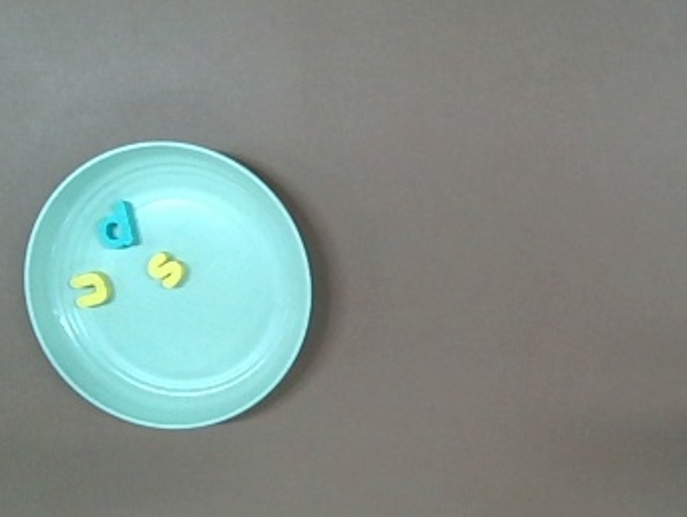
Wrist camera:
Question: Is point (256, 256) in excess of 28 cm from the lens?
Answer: yes

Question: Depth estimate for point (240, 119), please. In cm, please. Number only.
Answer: 55.6

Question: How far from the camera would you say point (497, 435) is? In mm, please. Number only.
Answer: 550

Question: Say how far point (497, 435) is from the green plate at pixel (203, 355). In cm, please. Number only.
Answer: 21.7

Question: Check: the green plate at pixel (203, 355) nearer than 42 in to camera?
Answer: yes

